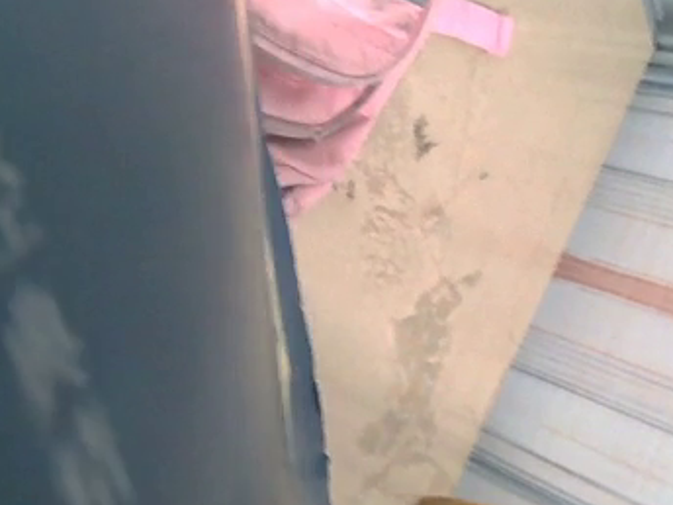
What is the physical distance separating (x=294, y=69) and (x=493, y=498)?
0.61m

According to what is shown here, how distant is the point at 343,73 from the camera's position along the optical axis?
0.991ft

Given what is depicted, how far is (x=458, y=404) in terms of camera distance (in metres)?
0.68

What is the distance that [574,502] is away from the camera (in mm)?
743

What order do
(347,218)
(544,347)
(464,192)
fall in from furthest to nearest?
(544,347), (464,192), (347,218)

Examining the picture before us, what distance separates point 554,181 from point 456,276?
160mm

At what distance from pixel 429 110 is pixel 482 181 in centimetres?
10.7

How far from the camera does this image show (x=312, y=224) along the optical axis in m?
0.43

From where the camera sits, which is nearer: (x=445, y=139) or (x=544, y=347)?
(x=445, y=139)

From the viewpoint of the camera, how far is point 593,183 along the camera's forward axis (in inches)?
33.13

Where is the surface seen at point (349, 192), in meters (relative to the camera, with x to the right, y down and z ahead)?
(0.007, -0.035, 0.453)

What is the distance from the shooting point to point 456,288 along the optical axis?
1.985ft

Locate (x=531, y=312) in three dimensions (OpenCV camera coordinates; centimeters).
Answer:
(18.5, 5.7, 74.1)

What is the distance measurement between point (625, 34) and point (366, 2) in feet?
1.61

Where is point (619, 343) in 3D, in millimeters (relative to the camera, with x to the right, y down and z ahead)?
(280, 91, 774)

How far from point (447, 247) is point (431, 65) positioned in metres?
0.14

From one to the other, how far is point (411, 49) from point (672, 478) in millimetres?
547

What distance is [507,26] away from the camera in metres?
0.54

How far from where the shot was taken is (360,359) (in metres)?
0.52

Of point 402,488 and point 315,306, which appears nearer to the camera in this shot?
point 315,306

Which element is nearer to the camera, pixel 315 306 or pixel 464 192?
pixel 315 306

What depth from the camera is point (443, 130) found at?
0.52m

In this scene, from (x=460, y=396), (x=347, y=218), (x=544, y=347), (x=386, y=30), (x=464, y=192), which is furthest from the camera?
(x=544, y=347)
